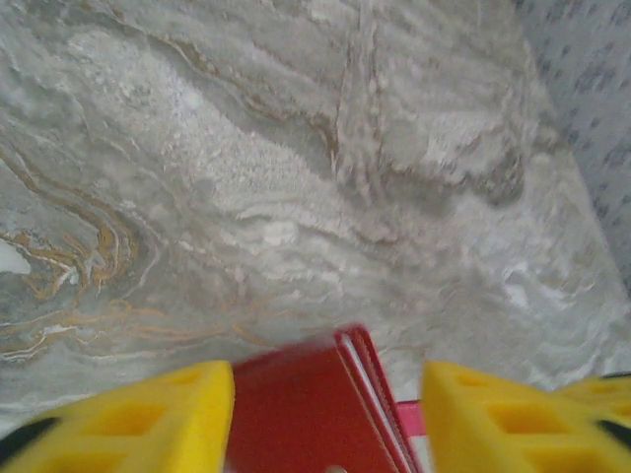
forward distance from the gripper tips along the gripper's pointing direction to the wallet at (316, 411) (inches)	1.4
